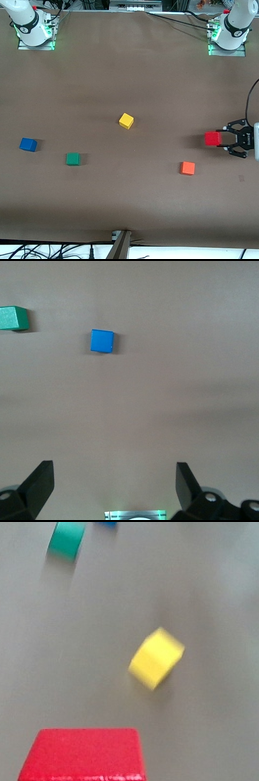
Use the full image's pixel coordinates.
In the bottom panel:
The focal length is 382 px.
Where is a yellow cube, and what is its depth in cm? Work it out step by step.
Position in the image: (156, 658)
Edges: (140, 646), (171, 670)
Size in pixels = sqrt((171 - 140)**2 + (670 - 646)**2) = 39 px
Physical size ~ 5.4 cm
Depth = focal length * physical size / size in pixels = 382 * 5.4 / 39 = 52.9 cm
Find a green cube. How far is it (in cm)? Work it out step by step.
Position in the image: (67, 536)
Edges: (53, 533), (80, 541)
Size in pixels = sqrt((80 - 53)**2 + (541 - 533)**2) = 28 px
Physical size ~ 4.9 cm
Depth = focal length * physical size / size in pixels = 382 * 4.9 / 28 = 66.9 cm
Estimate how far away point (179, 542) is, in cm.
96.7
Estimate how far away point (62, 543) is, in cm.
66.8
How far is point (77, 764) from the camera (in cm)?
15.2
